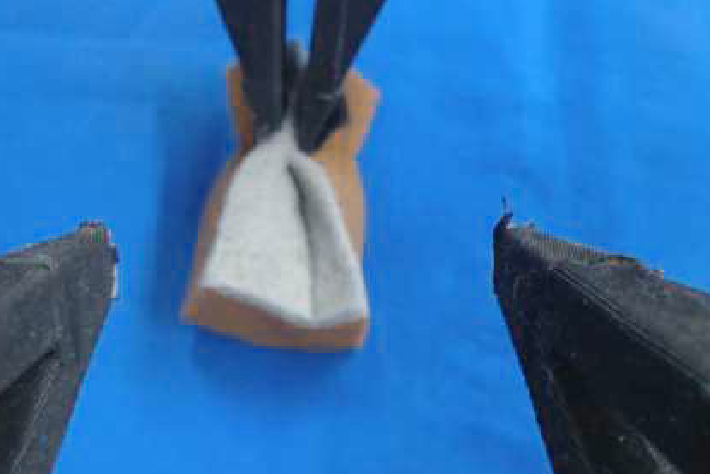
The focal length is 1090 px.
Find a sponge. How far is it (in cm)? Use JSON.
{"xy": [276, 276], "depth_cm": 31.0}
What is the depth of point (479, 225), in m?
0.366
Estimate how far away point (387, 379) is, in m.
0.338
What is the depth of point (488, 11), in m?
0.414
